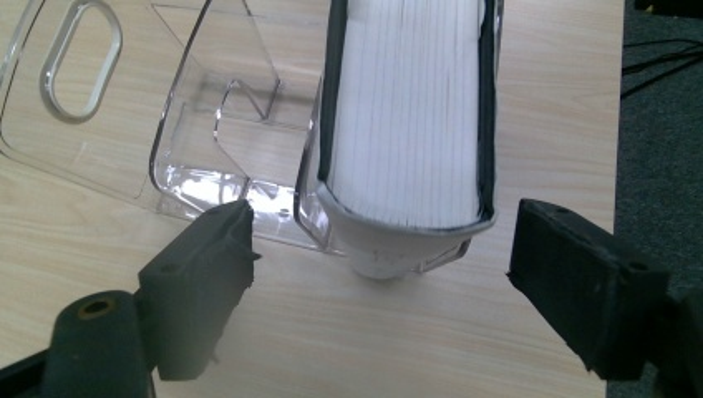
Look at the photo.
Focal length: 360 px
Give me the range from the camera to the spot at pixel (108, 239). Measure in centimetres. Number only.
31.0
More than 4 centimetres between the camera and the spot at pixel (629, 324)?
yes
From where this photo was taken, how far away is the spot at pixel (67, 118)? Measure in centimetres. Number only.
21.5
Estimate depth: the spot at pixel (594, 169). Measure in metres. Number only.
0.290
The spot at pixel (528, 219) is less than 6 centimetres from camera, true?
no
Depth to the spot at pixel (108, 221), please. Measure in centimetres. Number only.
31.4
